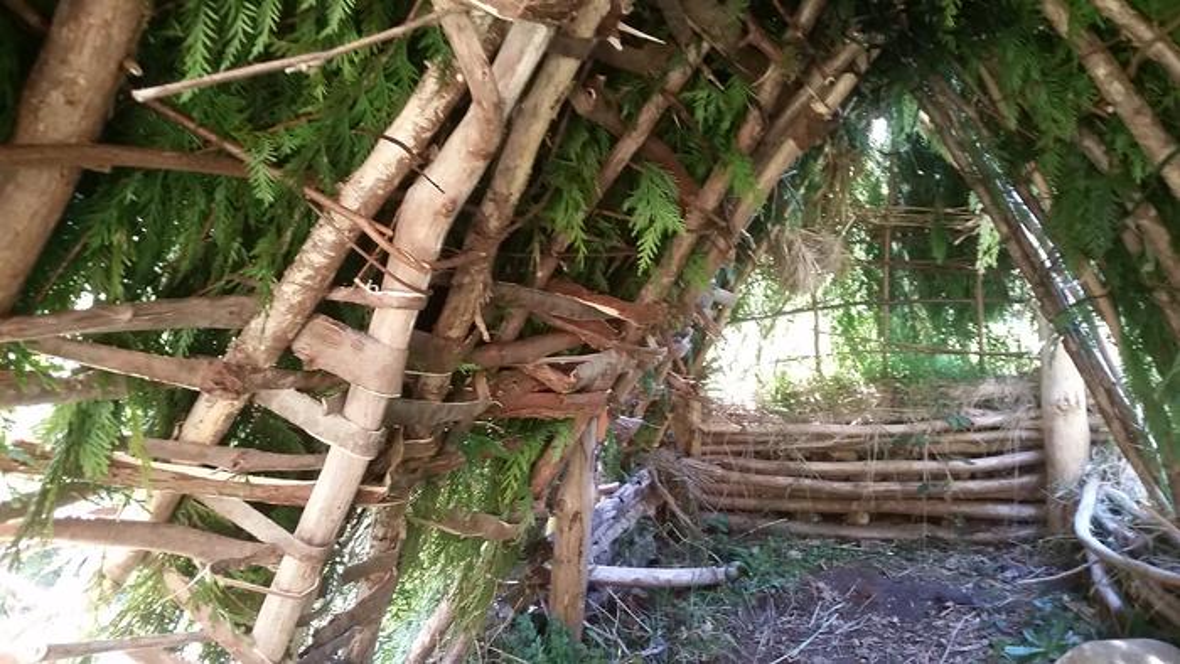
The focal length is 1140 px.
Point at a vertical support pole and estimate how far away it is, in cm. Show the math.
Pixel: (573, 533)
Edges: (573, 637), (592, 422)
Size in the image = sqrt((592 - 573)^2 + (637 - 422)^2) = 216 px
True size: about 62.7 cm
Distance = focal length * true size / size in the image = 1140 * 62.7 / 216 = 330.9 cm
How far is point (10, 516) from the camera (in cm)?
192.8
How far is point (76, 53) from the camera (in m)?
1.645
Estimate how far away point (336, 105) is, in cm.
184.7
